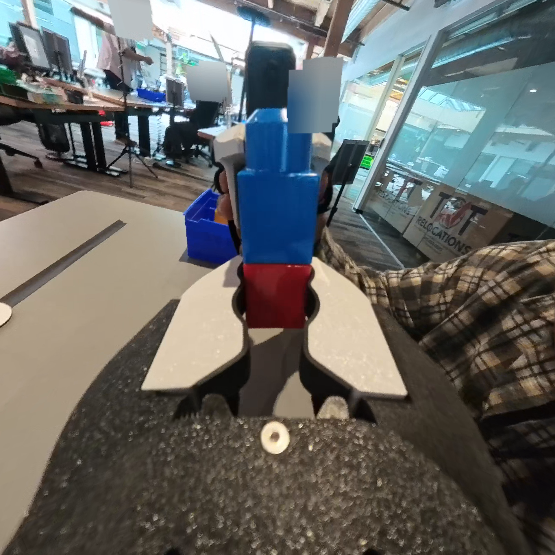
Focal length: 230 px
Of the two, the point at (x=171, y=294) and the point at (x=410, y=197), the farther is the point at (x=410, y=197).
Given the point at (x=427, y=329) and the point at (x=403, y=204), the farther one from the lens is the point at (x=403, y=204).
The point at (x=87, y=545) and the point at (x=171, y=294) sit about 41 cm from each other.
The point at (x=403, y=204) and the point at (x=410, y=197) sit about 13 cm from each other.
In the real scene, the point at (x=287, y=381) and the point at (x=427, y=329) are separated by 28 cm, point to point.
